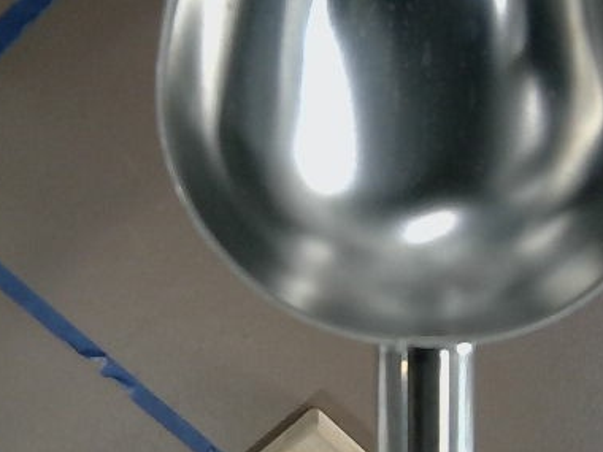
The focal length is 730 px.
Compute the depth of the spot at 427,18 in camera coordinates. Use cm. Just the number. 13.2
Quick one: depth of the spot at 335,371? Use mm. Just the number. 356
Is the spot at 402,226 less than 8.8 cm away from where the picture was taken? no
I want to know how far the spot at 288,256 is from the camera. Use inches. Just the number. 5.3
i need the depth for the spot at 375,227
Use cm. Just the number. 13.0
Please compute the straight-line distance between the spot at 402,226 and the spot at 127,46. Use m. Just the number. 0.217
